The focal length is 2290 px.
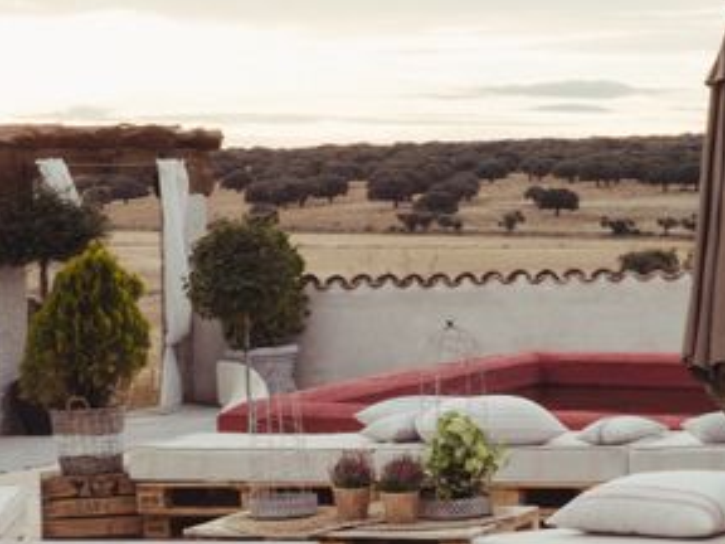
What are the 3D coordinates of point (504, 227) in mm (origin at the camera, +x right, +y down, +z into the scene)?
(3840, -1189, 61812)

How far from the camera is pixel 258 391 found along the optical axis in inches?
769

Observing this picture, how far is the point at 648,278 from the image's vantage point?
19386 mm

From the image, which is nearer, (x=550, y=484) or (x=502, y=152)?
(x=550, y=484)

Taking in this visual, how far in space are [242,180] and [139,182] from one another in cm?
453

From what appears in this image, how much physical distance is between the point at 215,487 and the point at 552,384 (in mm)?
6547

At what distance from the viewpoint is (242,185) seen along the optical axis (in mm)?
74667

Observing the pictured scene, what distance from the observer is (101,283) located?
13.0m

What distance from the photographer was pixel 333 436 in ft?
39.2

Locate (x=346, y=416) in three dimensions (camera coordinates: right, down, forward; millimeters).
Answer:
(-92, 815, 12904)

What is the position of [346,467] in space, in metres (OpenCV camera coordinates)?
(-0.07, 0.89, 10.41)

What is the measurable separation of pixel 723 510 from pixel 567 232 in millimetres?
52968

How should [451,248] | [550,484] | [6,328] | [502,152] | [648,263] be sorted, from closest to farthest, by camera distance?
1. [550,484]
2. [6,328]
3. [648,263]
4. [451,248]
5. [502,152]

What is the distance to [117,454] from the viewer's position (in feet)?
39.5

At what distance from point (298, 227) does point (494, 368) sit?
46454mm

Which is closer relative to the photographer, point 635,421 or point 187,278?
point 635,421

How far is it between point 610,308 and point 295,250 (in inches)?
108

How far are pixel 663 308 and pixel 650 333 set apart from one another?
241mm

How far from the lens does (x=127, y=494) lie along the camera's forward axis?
39.2ft

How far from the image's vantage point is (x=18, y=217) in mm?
18376

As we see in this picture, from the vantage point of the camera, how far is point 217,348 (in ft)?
68.5

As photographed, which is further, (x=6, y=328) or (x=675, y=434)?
(x=6, y=328)

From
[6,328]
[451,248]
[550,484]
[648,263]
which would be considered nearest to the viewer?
[550,484]
